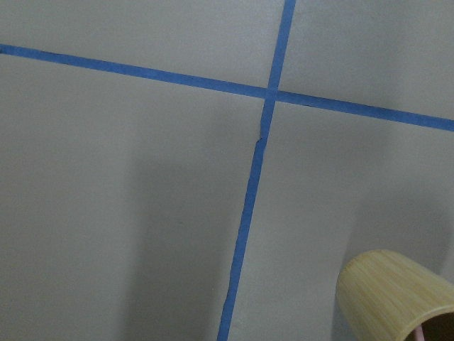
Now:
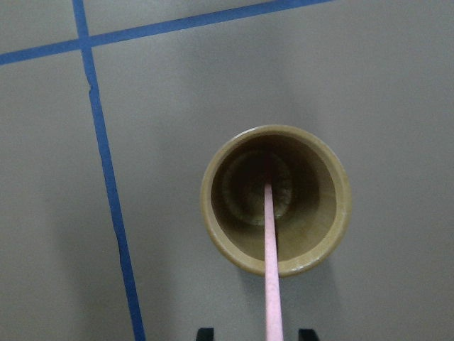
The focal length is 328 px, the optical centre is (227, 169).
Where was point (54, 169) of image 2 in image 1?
[198, 198]
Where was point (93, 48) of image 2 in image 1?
[276, 102]
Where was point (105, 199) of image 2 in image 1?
[232, 244]
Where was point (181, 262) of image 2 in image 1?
[279, 331]
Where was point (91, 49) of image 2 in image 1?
[274, 102]
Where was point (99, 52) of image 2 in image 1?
[281, 109]
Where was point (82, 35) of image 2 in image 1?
[272, 86]
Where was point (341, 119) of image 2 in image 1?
out of view
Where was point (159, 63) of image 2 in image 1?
[333, 140]
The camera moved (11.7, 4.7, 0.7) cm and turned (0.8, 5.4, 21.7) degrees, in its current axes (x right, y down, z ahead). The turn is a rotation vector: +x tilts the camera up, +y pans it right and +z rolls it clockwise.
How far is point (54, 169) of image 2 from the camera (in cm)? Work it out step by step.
Match in image 1: (198, 198)
Lens distortion: small
With the camera's turn undone = (198, 198) rotated by (-0.8, -5.4, -21.7) degrees = (181, 217)
Parallax in x = 181 - 54 = 127 px
Pixels from centre = 181 - 227 = -46 px
Depth = (focal length * move right - pixels from centre * move ahead) / parallax = (328 * 11.7 - (-46) * 0.7) / 127 = (3837.6 - (-32.2)) / 127 = 3869.8 / 127 = 30.5 cm
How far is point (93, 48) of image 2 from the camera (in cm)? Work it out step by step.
Match in image 1: (276, 102)
Lens distortion: small
With the camera's turn undone = (276, 102) rotated by (-0.8, -5.4, -21.7) degrees = (218, 100)
Parallax in x = 218 - 93 = 125 px
Pixels from centre = 218 - 227 = -9 px
Depth = (focal length * move right - pixels from centre * move ahead) / parallax = (328 * 11.7 - (-9) * 0.7) / 125 = (3837.6 - (-6.3)) / 125 = 3843.9 / 125 = 30.8 cm
